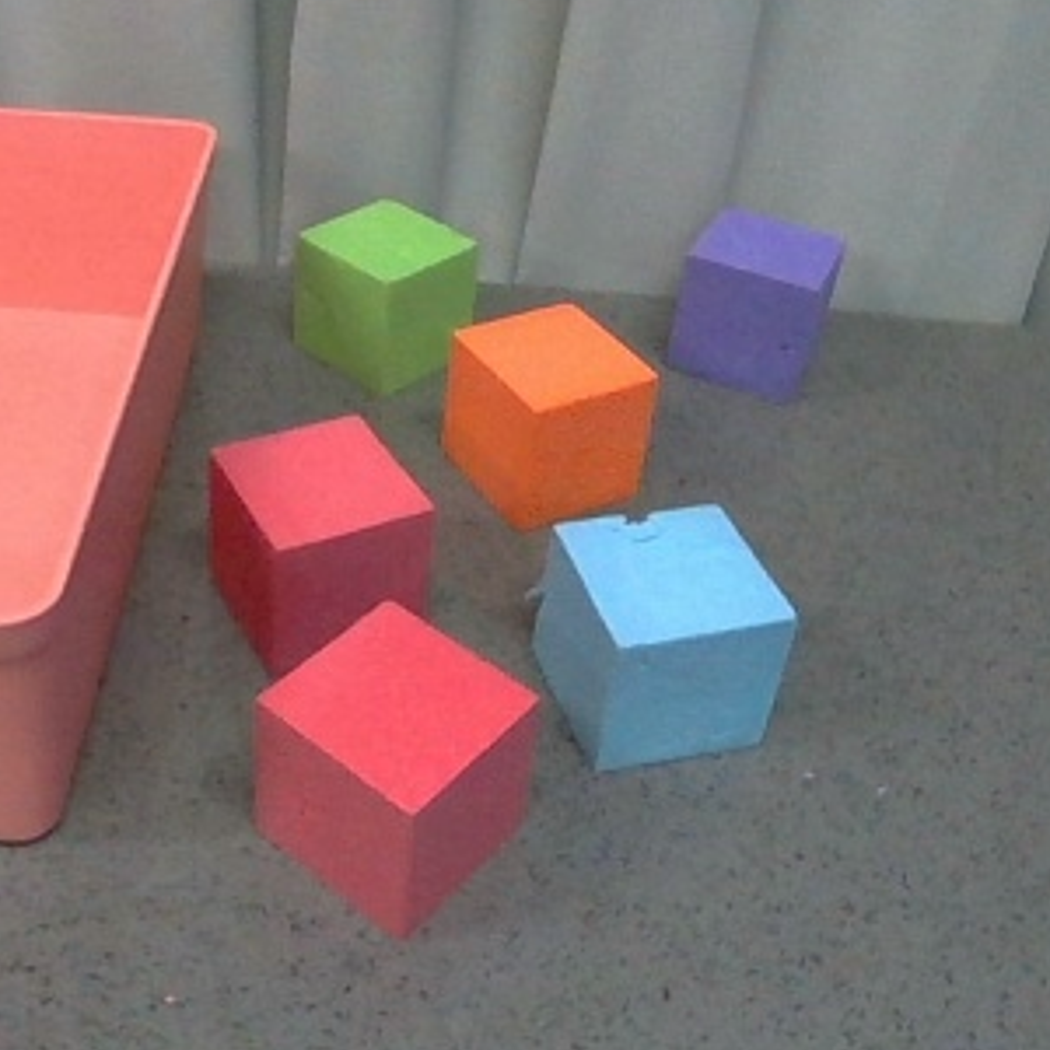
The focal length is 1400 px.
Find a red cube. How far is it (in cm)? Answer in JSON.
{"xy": [397, 740], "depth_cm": 38.8}
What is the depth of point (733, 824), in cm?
44.6
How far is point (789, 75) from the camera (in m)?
0.68
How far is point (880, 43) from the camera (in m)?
0.66
